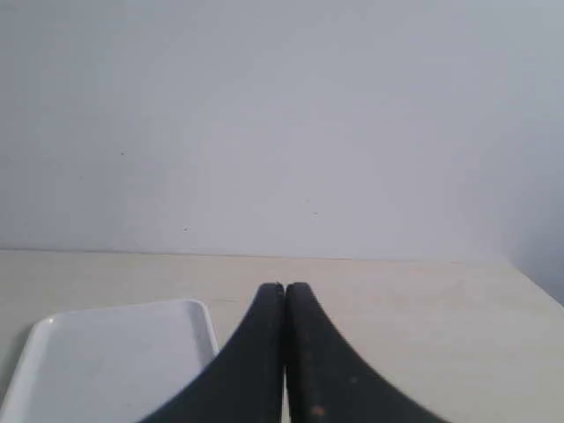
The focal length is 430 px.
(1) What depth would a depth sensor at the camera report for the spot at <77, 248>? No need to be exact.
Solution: The camera is 726 mm from the spot at <77, 248>.
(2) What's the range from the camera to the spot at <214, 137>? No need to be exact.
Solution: I'd say 665 mm.
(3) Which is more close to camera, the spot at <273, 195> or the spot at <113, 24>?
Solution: The spot at <113, 24>, I think.
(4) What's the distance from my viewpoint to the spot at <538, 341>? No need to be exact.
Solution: 547 mm, roughly.
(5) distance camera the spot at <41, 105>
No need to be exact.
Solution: About 639 mm from the camera.
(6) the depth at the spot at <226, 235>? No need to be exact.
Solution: Roughly 727 mm.
